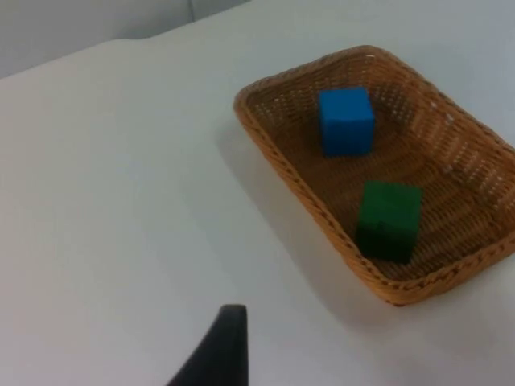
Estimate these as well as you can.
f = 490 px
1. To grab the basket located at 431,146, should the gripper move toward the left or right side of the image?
right
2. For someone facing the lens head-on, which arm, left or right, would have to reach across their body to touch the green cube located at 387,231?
right
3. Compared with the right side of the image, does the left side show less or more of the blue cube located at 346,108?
less
